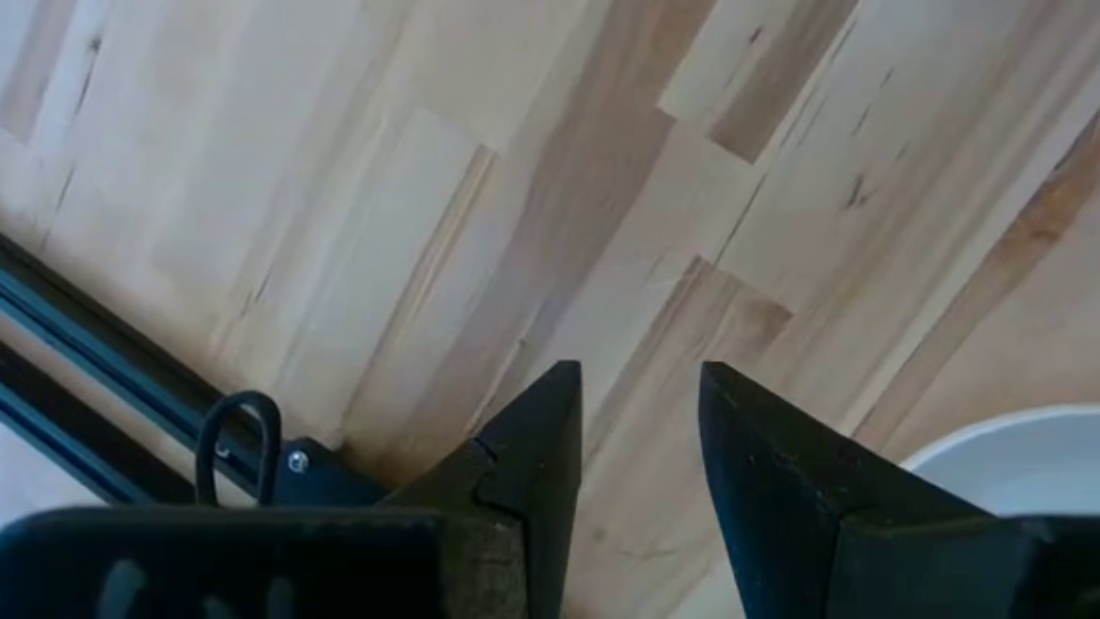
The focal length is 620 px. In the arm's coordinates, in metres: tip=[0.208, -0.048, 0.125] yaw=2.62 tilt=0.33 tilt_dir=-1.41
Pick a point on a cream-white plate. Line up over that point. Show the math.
Cream-white plate: pixel (1063, 459)
Going straight down, the gripper lands at: (693, 299)
Gap right in the picture ≈ 0.136 m
Gap up in the picture ≈ -0.056 m
Picture right, in the arm's axes = (cos(yaw), sin(yaw)) = (cos(2.62), sin(2.62)) = (-0.867, 0.498)
Picture up, in the arm's axes = (-sin(yaw), cos(yaw)) = (-0.498, -0.867)
Move = gap right × picture right + gap up × picture up = 0.136 × (-0.867, 0.498) + (-0.056) × (-0.498, -0.867) = (-0.090, 0.116) m
Goal = tip + move = (0.208, -0.048) + (-0.090, 0.116) = (0.118, 0.068) m
Distance to move = √((-0.090)² + 0.116²) = 0.147 m
Lined up to begin with (within 0.02 m)? 0.147 ≥ 0.02, so no
